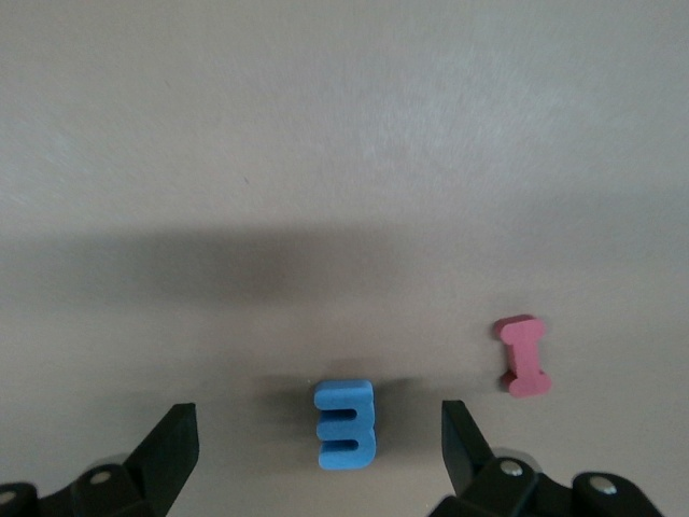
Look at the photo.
[request] How distant is the blue letter at pixel (347, 423) from the spot at (199, 430)?
1) 15.0 centimetres
2) 4.2 centimetres
3) 9.8 centimetres
4) 6.4 centimetres
[reply] 4) 6.4 centimetres
[request] From this vantage point, how far off is the blue letter at pixel (347, 423)?
1) 9.8 centimetres
2) 47.7 centimetres
3) 16.6 centimetres
4) 28.1 centimetres
[reply] 3) 16.6 centimetres
[request] How far does the spot at (199, 430) lie from the point of view of this shot?
1) 3.8 centimetres
2) 17.6 centimetres
3) 8.2 centimetres
[reply] 2) 17.6 centimetres
[request] Distance, the spot at (545, 179) to the spot at (118, 387)?
1) 27.1 centimetres
2) 19.2 centimetres
[reply] 2) 19.2 centimetres
[request] Tell me the distance from the camera to the spot at (31, 453).
1) 31.1 centimetres
2) 17.8 centimetres
[reply] 2) 17.8 centimetres
[request] Where along the depth axis is the spot at (392, 333), counting from the camera?
1) 31.9 centimetres
2) 17.0 centimetres
[reply] 2) 17.0 centimetres
[request] camera to the spot at (118, 387) distance pls
1) 17.3 centimetres
2) 29.6 centimetres
3) 50.9 centimetres
4) 87.5 centimetres
[reply] 1) 17.3 centimetres
